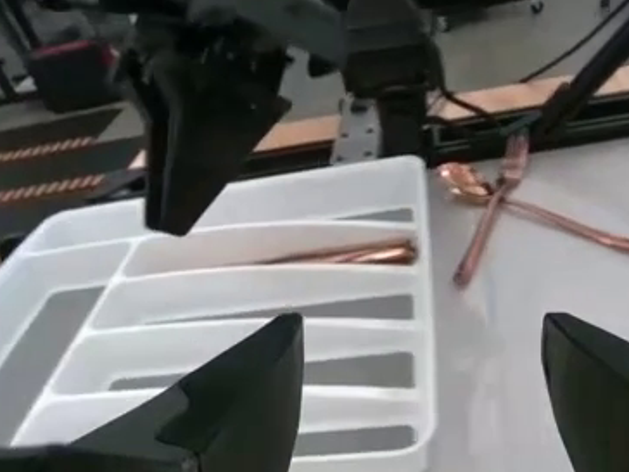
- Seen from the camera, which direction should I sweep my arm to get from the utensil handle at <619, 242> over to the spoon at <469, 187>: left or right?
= left
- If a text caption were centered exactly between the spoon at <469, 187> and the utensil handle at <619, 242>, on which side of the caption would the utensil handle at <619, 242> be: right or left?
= right
